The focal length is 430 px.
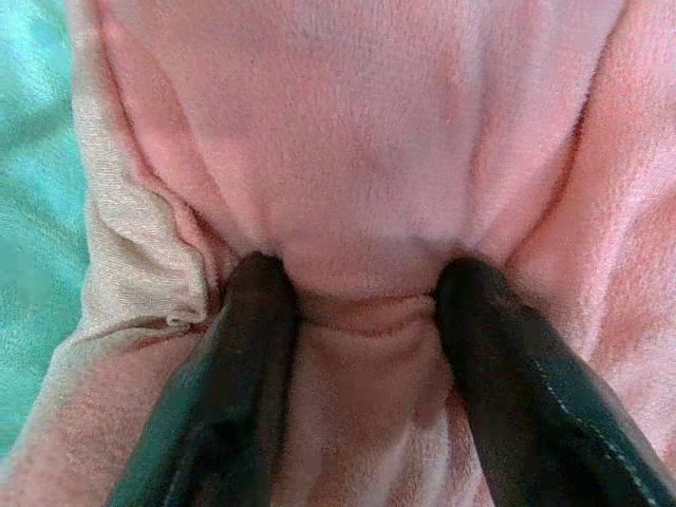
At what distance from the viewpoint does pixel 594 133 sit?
8.1 cm

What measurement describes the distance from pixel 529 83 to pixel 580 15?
0.013m

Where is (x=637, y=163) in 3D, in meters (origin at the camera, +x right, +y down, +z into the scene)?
(0.054, -0.016, 0.079)

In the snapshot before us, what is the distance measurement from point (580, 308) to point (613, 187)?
0.080 ft

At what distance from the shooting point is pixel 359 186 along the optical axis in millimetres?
74

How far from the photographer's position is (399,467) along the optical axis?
0.082m

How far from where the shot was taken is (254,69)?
67 mm

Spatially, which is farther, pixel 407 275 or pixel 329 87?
pixel 407 275

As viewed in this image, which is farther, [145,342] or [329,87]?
[145,342]

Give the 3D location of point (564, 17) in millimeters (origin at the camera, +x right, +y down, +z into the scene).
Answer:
(36, -38, 70)

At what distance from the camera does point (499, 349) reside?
0.072m

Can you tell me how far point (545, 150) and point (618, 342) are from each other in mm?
45

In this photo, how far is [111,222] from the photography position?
90mm

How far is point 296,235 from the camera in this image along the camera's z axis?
8.4 centimetres

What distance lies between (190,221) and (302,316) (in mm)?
31

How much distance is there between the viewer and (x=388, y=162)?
7.3cm

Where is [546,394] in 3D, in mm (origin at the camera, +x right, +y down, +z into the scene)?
(30, 21, 63)

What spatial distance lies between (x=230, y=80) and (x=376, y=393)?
63 mm

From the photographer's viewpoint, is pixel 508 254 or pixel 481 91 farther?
pixel 508 254

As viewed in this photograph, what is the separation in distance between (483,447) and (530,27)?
7.2cm

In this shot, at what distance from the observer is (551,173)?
8.5cm
